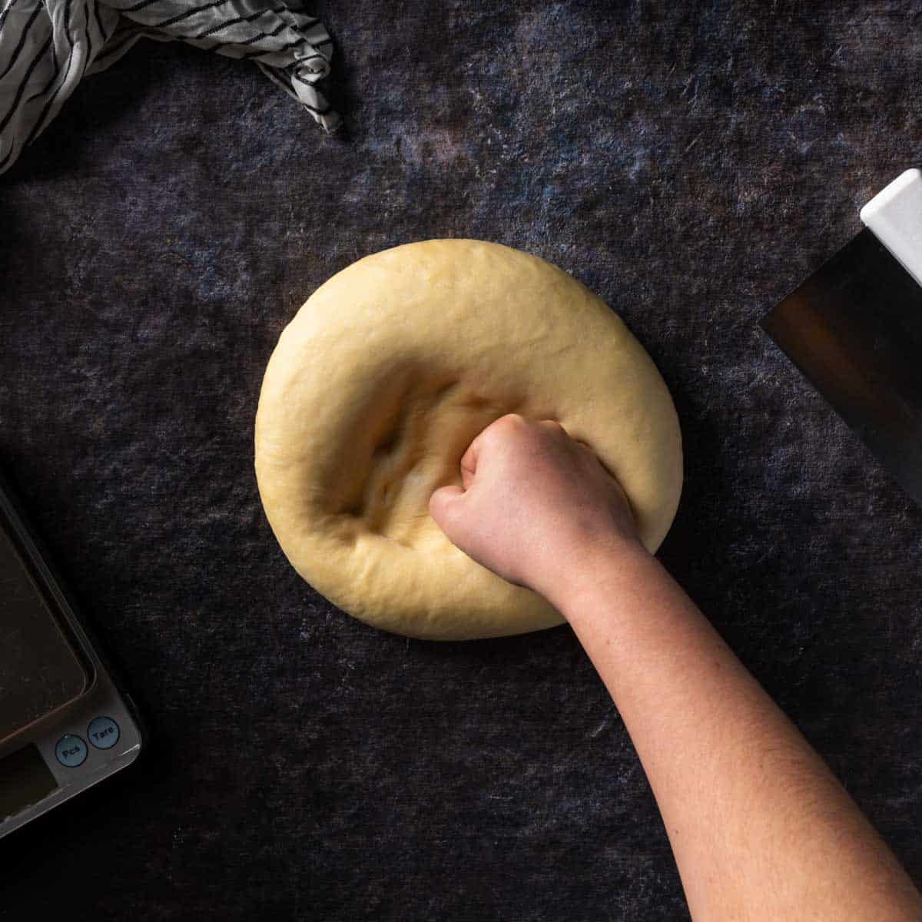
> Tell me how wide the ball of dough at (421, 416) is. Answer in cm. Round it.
21 cm.
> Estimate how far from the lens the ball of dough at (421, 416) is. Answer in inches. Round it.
26 in.
